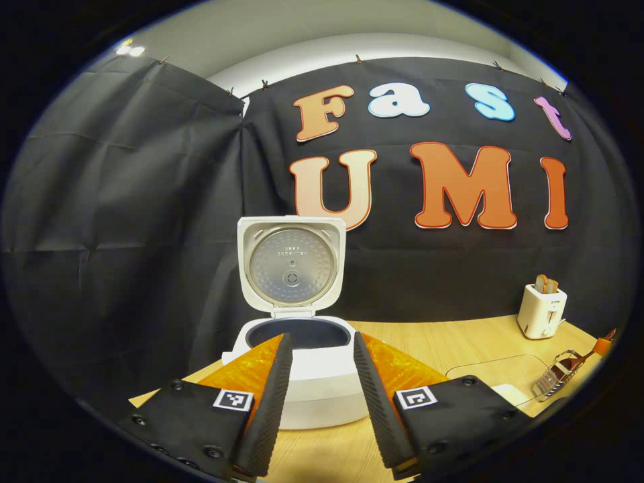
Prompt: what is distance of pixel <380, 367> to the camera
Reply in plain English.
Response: 92 millimetres, roughly.

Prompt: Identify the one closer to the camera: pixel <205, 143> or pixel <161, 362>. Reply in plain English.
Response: Looks like pixel <161, 362>.

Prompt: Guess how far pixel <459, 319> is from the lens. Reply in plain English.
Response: Close to 622 millimetres.

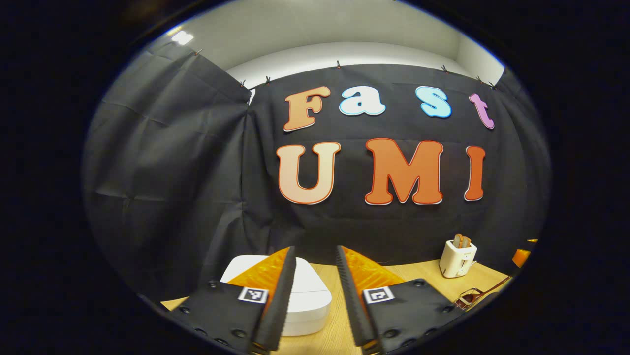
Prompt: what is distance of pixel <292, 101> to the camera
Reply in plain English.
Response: 861 millimetres, roughly.

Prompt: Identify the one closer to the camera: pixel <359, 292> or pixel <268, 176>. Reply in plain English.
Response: Looks like pixel <359, 292>.

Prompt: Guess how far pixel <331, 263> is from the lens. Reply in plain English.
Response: Close to 693 millimetres.

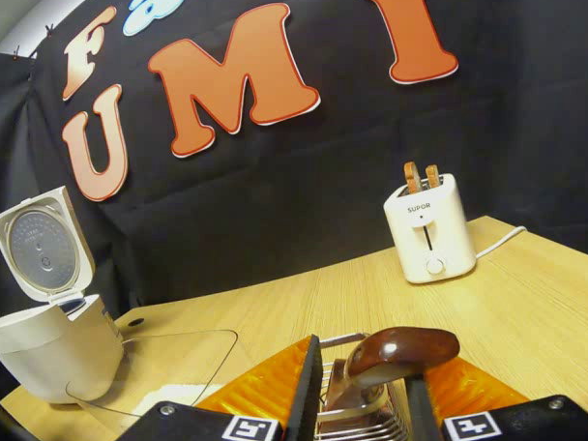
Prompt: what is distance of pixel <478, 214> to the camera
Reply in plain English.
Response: 631 millimetres, roughly.

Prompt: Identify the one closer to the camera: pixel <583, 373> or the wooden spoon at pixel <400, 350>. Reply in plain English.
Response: Looks like the wooden spoon at pixel <400, 350>.

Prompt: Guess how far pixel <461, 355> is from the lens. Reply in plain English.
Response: Close to 279 millimetres.

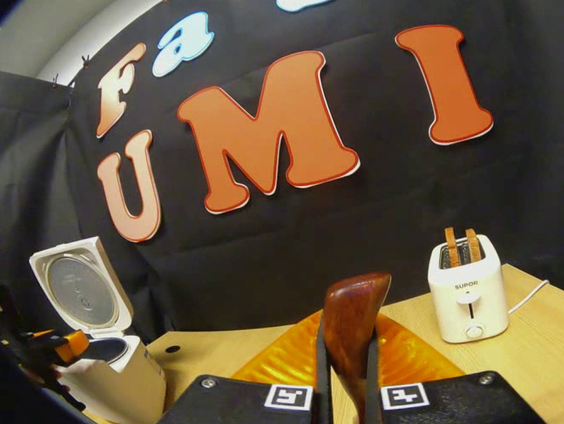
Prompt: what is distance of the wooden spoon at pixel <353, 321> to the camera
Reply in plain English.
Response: 94 millimetres, roughly.

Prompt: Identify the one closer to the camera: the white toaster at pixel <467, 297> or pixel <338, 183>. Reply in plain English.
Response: Looks like the white toaster at pixel <467, 297>.

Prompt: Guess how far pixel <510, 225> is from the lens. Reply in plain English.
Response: Close to 457 millimetres.

